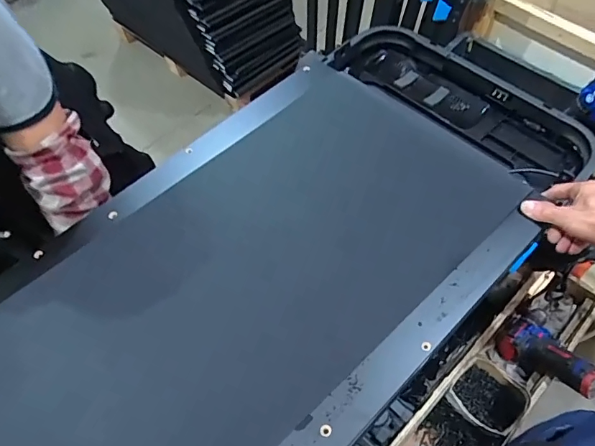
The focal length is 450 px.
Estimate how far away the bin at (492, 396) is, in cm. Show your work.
Edge pixels: (460, 374), (517, 423)
Real size ≈ 13.5 cm
Apparent size = √((517 − 460)² + (423 − 374)²) = 75 px
Depth = focal length × real size ÷ apparent size = 450 × 13.5 ÷ 75 = 81.0 cm
